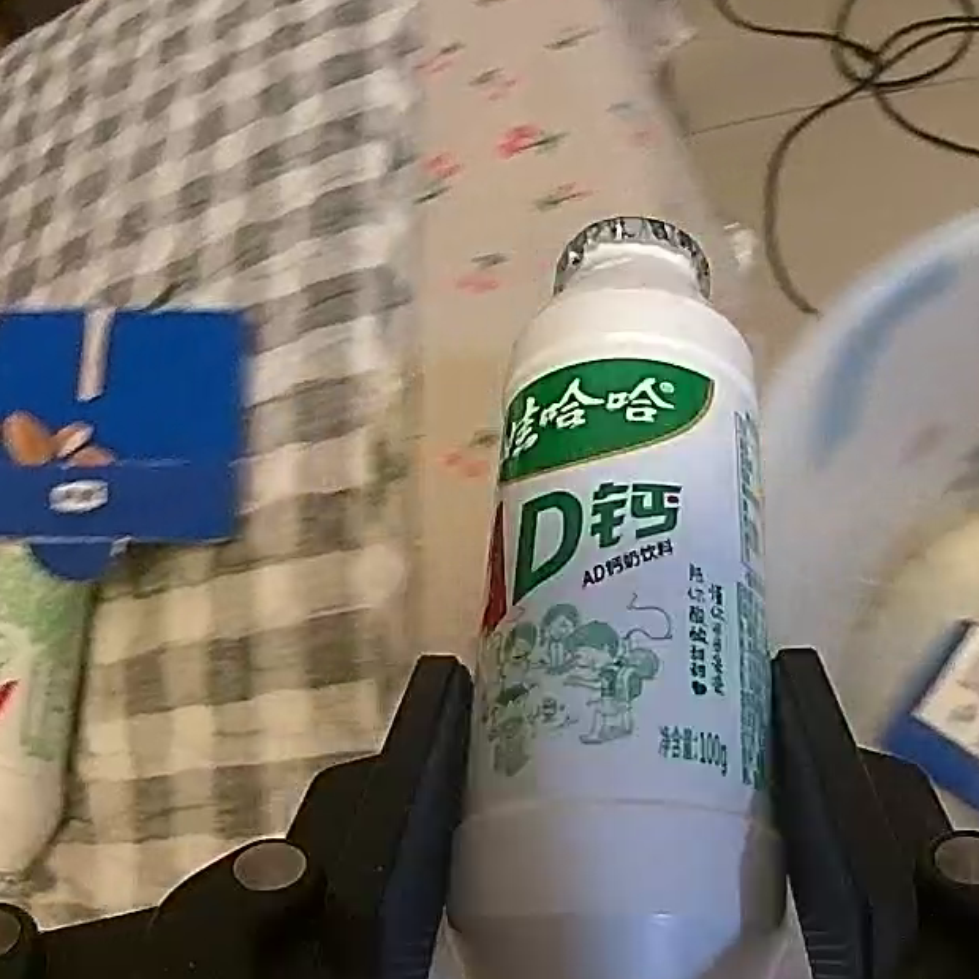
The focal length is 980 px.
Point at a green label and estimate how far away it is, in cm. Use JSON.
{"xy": [592, 410], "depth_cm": 12.1}
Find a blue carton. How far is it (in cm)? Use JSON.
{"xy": [73, 430], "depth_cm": 23.1}
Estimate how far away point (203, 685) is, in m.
0.23
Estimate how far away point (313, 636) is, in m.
0.22
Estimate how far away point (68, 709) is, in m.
0.23
